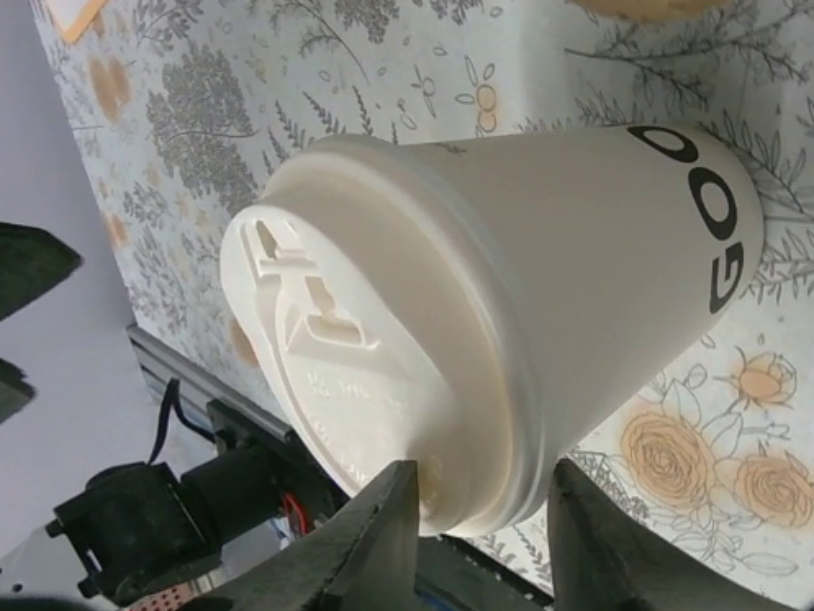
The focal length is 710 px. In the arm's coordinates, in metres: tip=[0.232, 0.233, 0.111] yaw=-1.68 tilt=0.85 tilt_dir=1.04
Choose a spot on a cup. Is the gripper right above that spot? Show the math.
Cup: pixel (472, 282)
Going straight down, the gripper lands at: (744, 307)
Offset right in the image ≈ 0.003 m
Offset up in the image ≈ 0.046 m
Image right, in the arm's axes = (cos(yaw), sin(yaw)) = (cos(-1.68), sin(-1.68)) = (-0.109, -0.994)
Image up, in the arm's axes = (-sin(yaw), cos(yaw)) = (0.994, -0.109)
Move = offset right × image right + offset up × image up = 0.003 × (-0.109, -0.994) + 0.046 × (0.994, -0.109) = (0.045, -0.008) m
New position = tip + move = (0.232, 0.233) + (0.045, -0.008) = (0.277, 0.225) m
Length of the move = √(0.045² + (-0.008)²) = 0.046 m
Lined up (within 0.02 m)? 0.046 ≥ 0.02, so no
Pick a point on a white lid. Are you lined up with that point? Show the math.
White lid: pixel (385, 385)
Going straight down, the gripper lands at: (744, 307)
Offset right in the image ≈ -0.011 m
Offset up in the image ≈ 0.022 m (measured parallel to the ground, though from here the point appears below the landing spot)
Image right, in the arm's axes = (cos(yaw), sin(yaw)) = (cos(-1.68), sin(-1.68)) = (-0.109, -0.994)
Image up, in the arm's axes = (-sin(yaw), cos(yaw)) = (0.994, -0.109)
Move = offset right × image right + offset up × image up = -0.011 × (-0.109, -0.994) + 0.022 × (0.994, -0.109) = (0.023, 0.009) m
New position = tip + move = (0.232, 0.233) + (0.023, 0.009) = (0.255, 0.242) m
Length of the move = √(0.023² + 0.009²) = 0.025 m
Lined up (within 0.02 m)? 0.025 ≥ 0.02, so no
